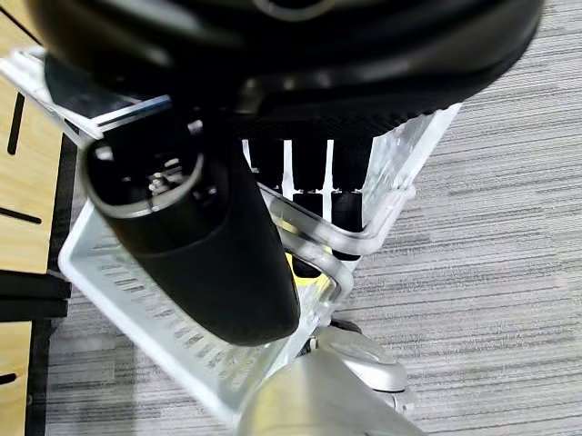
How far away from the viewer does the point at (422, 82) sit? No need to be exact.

5cm

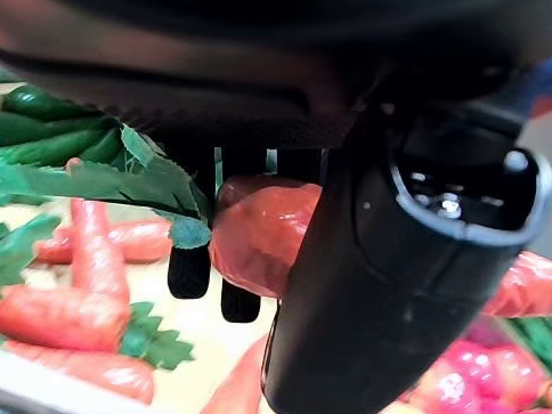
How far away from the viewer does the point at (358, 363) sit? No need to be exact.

7cm

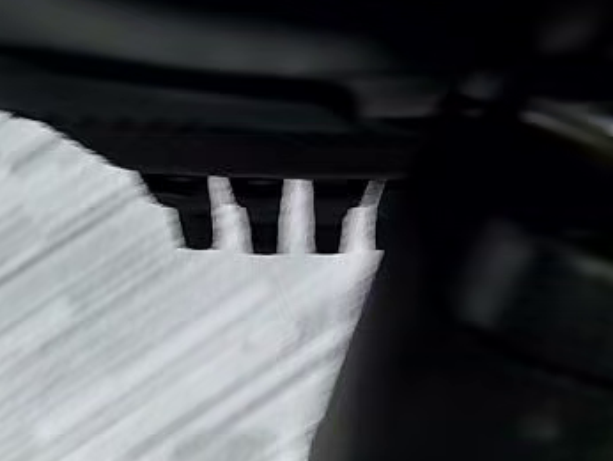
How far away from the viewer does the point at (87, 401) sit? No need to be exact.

63cm

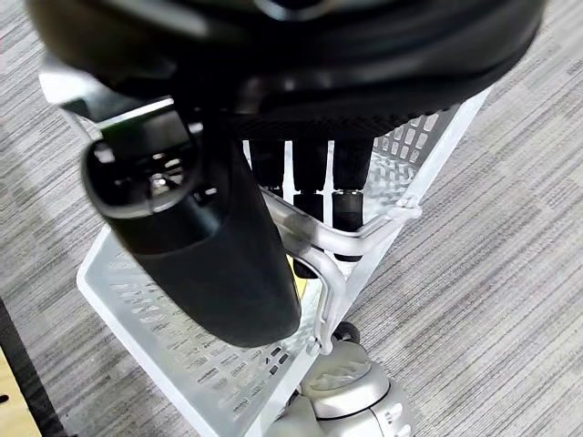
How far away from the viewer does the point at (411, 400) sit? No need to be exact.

53cm

